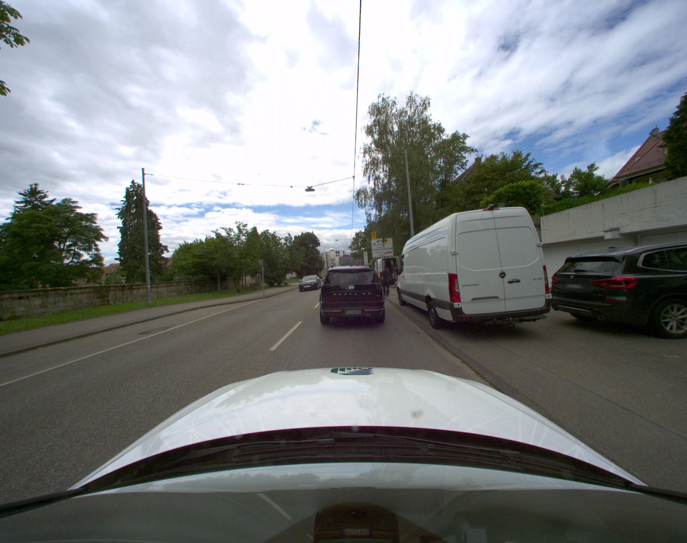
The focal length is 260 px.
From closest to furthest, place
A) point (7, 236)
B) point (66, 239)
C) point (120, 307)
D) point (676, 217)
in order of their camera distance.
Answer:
point (676, 217)
point (120, 307)
point (7, 236)
point (66, 239)

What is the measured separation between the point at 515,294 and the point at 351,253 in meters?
61.3

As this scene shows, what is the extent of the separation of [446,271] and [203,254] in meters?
25.6

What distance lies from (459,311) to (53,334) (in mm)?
12330

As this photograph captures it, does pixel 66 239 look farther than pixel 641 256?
Yes

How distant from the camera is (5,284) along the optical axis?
42.0 meters

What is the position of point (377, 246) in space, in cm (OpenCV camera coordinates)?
(278, -220, 2416)

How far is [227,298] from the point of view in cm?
1942

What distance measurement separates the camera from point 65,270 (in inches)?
1490

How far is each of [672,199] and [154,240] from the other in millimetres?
57900

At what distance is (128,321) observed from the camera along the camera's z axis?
10.5 m

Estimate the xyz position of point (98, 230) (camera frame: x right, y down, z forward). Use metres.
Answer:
(-42.09, -6.62, 43.38)

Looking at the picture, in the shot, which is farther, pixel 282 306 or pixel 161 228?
pixel 161 228

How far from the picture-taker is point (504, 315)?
16.3ft

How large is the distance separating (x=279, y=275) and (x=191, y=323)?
25.6 metres

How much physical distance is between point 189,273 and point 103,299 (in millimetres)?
13196

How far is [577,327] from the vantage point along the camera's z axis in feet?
17.9

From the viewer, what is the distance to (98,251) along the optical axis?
136 ft

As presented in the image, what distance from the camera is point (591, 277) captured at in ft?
16.4

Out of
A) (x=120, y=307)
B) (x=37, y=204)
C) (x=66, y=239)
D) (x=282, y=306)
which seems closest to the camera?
(x=282, y=306)

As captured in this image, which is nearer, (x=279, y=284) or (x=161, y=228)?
(x=279, y=284)

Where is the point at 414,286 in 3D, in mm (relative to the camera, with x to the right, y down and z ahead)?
(2066, 520, 8043)

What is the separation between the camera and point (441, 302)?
5.66 meters
